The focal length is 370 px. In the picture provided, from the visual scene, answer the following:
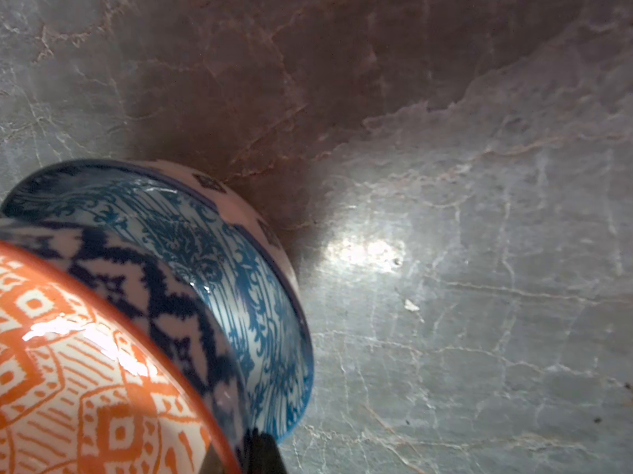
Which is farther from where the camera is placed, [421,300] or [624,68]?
[421,300]

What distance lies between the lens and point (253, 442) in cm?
8.6

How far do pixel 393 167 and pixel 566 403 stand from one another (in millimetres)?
120

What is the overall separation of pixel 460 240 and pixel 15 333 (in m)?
0.166

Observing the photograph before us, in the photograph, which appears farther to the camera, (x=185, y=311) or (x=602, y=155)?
(x=602, y=155)

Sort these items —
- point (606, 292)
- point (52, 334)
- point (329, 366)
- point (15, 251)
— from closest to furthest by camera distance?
point (15, 251) < point (52, 334) < point (606, 292) < point (329, 366)

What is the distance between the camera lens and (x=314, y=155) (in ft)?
0.467

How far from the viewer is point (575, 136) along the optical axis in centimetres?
13.3

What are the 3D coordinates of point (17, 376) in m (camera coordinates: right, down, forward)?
(-0.109, 0.048, 0.116)

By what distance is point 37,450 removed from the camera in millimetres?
116

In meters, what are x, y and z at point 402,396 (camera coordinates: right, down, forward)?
(0.038, 0.071, 0.189)

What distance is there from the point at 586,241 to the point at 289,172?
0.102m

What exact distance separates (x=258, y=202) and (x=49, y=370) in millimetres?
102

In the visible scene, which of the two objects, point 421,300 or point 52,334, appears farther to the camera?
point 421,300

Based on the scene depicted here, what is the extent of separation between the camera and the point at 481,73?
0.419ft

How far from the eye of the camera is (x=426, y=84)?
5.11 inches

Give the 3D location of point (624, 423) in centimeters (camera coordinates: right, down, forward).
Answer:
(12.0, 7.0, 17.9)

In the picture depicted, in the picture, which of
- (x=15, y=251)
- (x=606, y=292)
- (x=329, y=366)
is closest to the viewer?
(x=15, y=251)

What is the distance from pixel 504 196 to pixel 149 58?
0.134 m

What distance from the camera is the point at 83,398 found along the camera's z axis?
0.421ft

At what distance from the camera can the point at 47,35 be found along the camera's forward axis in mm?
131

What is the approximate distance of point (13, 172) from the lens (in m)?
0.159

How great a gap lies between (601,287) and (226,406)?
14.2 centimetres
